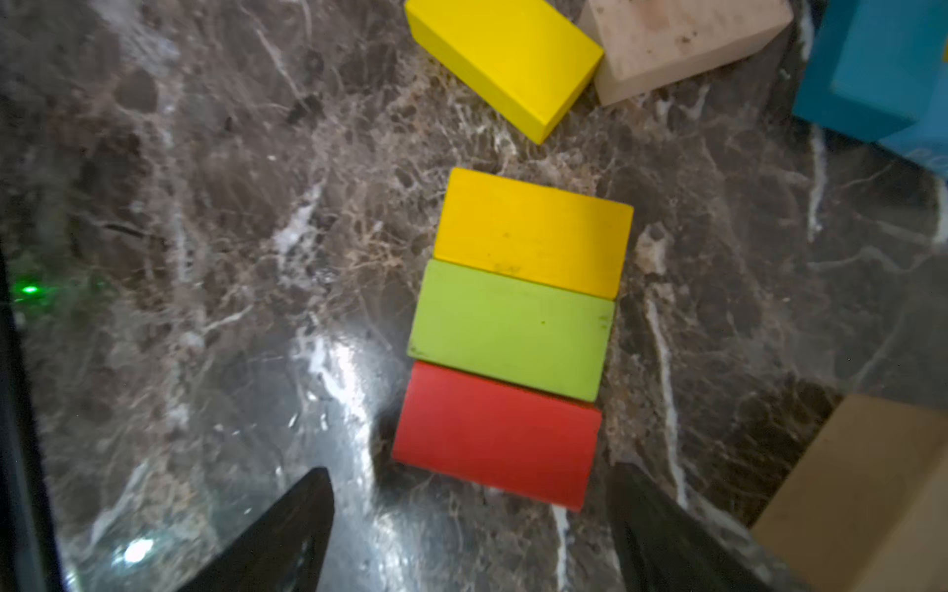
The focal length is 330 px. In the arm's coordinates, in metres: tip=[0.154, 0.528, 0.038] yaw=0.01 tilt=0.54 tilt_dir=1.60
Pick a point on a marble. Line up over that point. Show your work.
Marble: at (232, 146)
Where the gripper would land: (475, 470)
Gap right in the image ~ -0.092 m
Gap up in the image ~ 0.103 m
Image right, in the arm's axes = (cos(yaw), sin(yaw)) = (cos(0.01), sin(0.01)) = (1.000, 0.010)
Image up, in the arm's axes = (-sin(yaw), cos(yaw)) = (-0.010, 1.000)
Move = gap right * image right + gap up * image up = -0.092 * (1.000, 0.010) + 0.103 * (-0.010, 1.000) = (-0.093, 0.102) m
Goal = tip + move = (0.154, 0.528) + (-0.093, 0.102) = (0.061, 0.630) m
Distance to move = sqrt((-0.093)**2 + 0.102**2) = 0.138 m
Lined up to begin with (within 0.02 m)? 0.138 >= 0.02, so no
